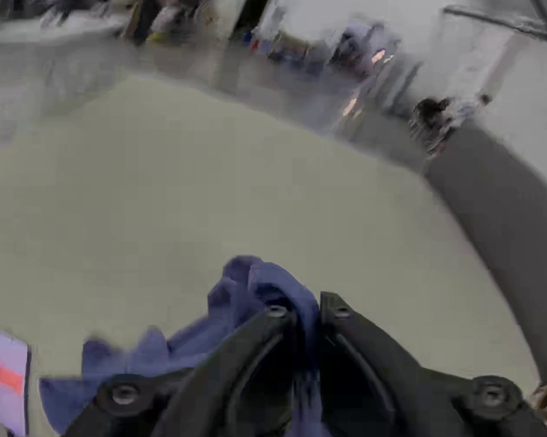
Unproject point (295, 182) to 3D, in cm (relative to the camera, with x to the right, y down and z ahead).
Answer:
(7.5, -12.7, 86.2)

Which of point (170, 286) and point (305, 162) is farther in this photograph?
point (305, 162)

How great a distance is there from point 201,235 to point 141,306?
0.22m

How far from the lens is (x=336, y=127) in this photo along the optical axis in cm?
325.0

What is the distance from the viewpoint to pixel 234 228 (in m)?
0.62

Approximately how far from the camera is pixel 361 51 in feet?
18.70

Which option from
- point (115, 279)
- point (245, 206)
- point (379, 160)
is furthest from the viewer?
point (379, 160)

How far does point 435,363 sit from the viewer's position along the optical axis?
1.599 feet

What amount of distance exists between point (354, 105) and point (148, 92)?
511.3 cm

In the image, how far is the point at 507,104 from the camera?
440.4 cm

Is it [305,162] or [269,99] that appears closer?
[305,162]

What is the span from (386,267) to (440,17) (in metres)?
8.21

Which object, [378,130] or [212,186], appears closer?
[212,186]

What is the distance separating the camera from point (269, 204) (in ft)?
2.40

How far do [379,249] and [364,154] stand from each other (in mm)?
787

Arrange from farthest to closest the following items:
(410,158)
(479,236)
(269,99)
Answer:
(410,158) > (269,99) > (479,236)

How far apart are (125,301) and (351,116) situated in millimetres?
4590

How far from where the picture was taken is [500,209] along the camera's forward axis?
0.85 m

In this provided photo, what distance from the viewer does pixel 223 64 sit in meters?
3.63

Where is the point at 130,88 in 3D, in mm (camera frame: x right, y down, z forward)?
(-681, -563, 923)

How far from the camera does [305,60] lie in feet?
17.28

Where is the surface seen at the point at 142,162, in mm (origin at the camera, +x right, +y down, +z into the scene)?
(-387, -152, 656)

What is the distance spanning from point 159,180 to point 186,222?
162 millimetres
